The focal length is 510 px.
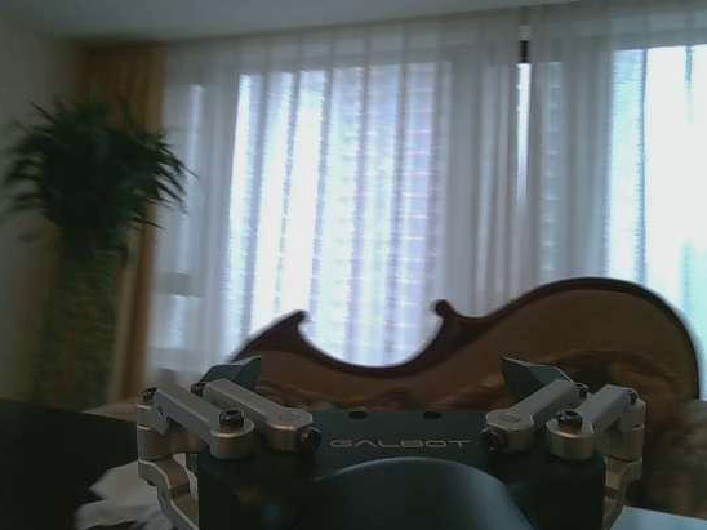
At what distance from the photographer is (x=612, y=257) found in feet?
7.21

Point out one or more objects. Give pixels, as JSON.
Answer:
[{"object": "tissue", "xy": [125, 499]}, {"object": "table", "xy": [1, 453]}]

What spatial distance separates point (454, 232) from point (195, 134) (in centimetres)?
158.4

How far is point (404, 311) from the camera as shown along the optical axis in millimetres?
2435

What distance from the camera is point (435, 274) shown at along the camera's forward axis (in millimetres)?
2408

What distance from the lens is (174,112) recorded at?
9.561 ft

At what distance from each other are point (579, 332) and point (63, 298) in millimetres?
2010

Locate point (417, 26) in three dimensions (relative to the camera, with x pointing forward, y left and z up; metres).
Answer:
(2.492, -0.321, 1.199)

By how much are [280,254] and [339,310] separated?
0.43m

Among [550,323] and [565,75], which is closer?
[550,323]

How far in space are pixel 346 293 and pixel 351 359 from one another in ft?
1.06

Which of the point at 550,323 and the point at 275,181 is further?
the point at 275,181

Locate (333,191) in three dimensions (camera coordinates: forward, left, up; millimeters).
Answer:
(2579, 101, 376)

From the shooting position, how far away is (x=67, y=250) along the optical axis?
209.0 centimetres

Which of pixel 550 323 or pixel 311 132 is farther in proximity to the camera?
pixel 311 132

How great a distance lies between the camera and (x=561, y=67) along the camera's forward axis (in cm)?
232.1

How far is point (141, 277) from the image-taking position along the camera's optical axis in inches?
110.19

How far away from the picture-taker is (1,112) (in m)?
2.53
